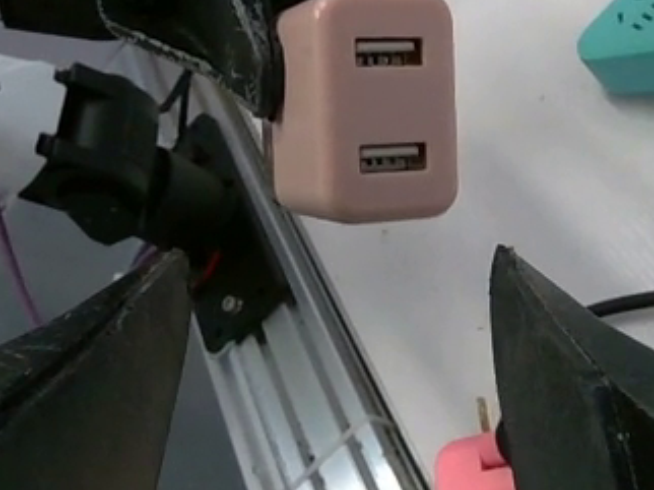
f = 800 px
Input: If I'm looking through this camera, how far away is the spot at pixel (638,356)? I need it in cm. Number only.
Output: 9
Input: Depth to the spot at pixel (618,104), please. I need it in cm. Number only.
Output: 39
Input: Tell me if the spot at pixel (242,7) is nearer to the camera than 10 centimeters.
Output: No
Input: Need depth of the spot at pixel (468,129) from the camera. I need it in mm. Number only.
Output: 457
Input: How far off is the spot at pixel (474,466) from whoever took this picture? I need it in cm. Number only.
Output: 37
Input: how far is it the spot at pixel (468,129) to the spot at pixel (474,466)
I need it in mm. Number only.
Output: 190
